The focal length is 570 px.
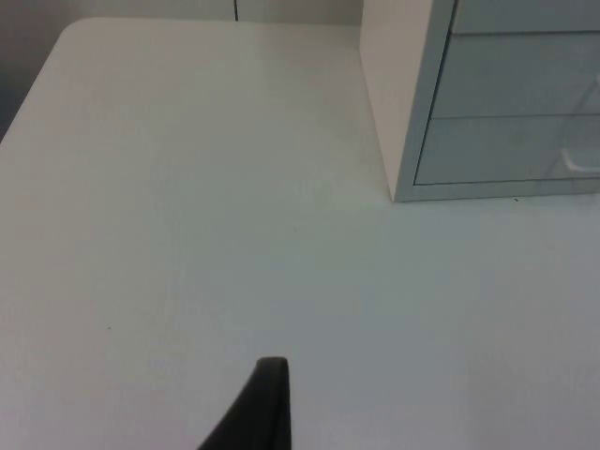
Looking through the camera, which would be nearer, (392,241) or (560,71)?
(560,71)

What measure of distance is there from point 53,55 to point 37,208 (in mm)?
256

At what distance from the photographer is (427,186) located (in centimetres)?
52.5

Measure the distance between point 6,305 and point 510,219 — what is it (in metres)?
0.44

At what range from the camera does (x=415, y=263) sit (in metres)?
0.49

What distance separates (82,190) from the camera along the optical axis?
544 mm

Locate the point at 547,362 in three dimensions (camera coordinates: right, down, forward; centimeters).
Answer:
(18.3, 9.5, 43.5)

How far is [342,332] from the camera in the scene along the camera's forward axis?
448 mm

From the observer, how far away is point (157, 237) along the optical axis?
50.7cm

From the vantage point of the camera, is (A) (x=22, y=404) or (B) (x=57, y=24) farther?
(B) (x=57, y=24)

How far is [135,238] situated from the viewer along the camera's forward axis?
1.660 ft

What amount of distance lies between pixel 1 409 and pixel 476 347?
0.34 m

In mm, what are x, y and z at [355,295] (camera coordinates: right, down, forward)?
(43, 50, 471)

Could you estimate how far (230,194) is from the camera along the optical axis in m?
0.55

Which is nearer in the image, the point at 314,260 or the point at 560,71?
the point at 560,71

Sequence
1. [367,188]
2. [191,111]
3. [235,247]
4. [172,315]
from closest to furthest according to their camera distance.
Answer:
1. [172,315]
2. [235,247]
3. [367,188]
4. [191,111]

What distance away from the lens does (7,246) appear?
1.630ft

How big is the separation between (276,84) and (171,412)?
1.311 feet

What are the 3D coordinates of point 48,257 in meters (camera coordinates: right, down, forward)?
(-0.216, 0.019, 0.490)

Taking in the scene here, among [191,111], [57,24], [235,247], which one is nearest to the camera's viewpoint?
[235,247]

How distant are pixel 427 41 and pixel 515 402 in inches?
10.34

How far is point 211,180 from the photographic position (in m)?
0.56

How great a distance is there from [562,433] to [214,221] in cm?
32.3
